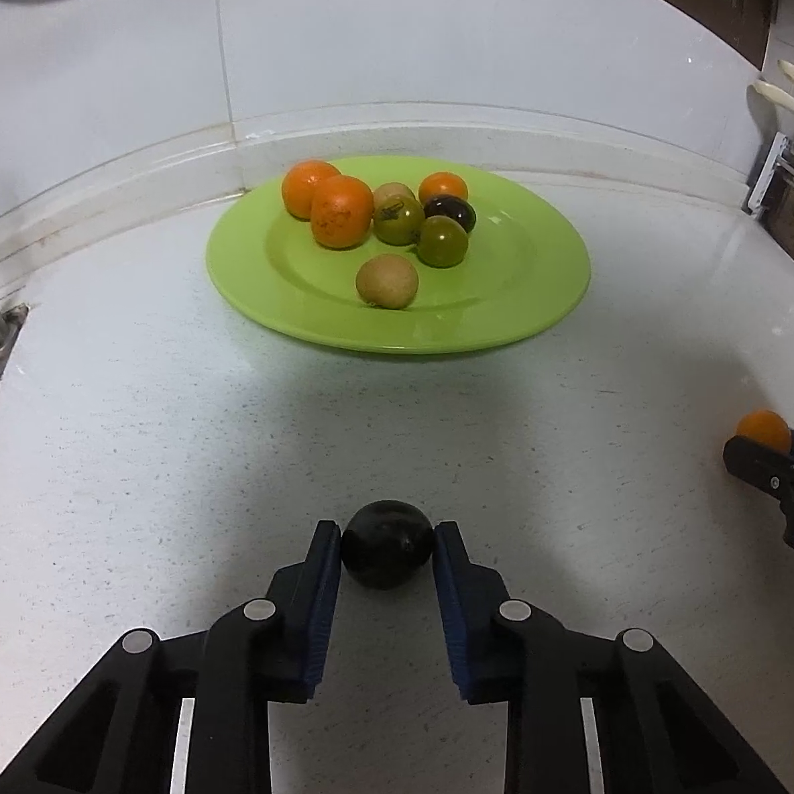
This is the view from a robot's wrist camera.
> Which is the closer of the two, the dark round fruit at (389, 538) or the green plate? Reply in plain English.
From the camera's viewpoint, the closer of the dark round fruit at (389, 538) and the green plate is the dark round fruit.
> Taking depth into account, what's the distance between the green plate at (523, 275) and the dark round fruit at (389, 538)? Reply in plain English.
A straight line from the green plate at (523, 275) to the dark round fruit at (389, 538) would be 16.1 cm long.
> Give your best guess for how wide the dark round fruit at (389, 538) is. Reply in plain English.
The breadth of the dark round fruit at (389, 538) is about 2.7 cm.
